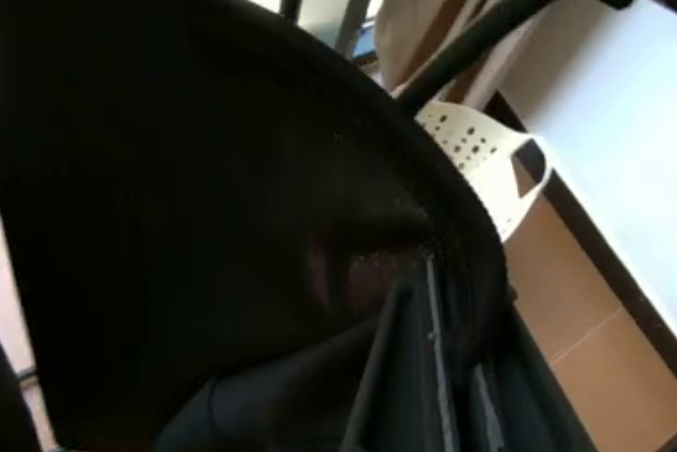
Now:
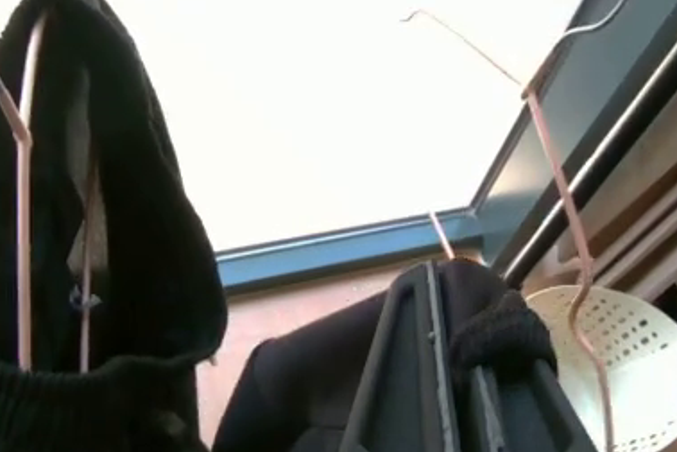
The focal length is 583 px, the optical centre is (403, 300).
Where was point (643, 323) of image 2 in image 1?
[471, 131]
